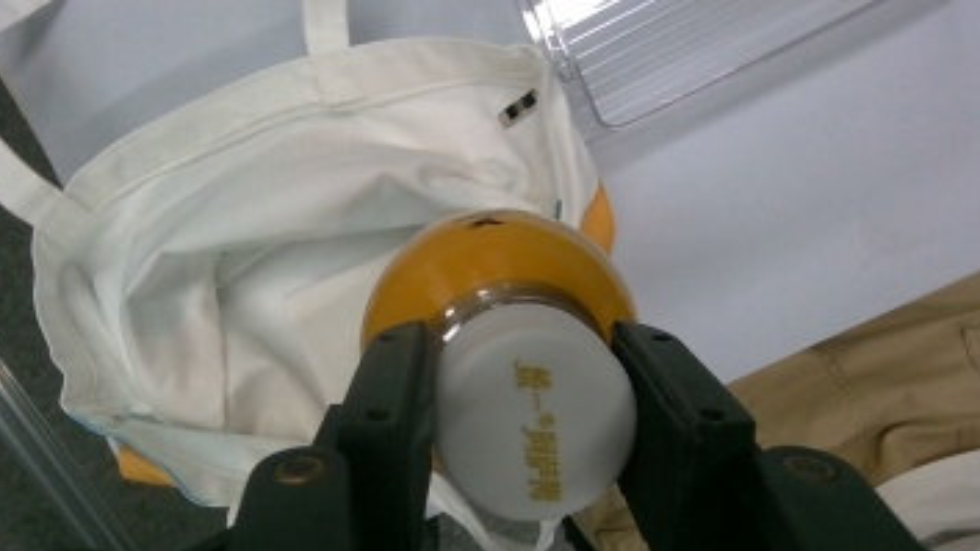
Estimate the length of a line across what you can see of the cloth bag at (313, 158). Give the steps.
True size ≈ 29.7 cm
Edge pixels: (35, 281), (544, 58)
Size in the image = √((544 - 35)² + (281 - 58)²) = 556 px
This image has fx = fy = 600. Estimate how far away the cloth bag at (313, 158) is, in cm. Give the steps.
Distance from the camera = focal length · true size / size in the image = 600 · 29.7 / 556 = 32.1 cm
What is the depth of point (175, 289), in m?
0.35
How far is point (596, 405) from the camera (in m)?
0.09
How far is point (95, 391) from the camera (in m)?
0.34
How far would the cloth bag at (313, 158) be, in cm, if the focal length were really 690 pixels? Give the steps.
Distance from the camera = focal length · true size / size in the image = 690 · 29.7 / 556 = 36.9 cm
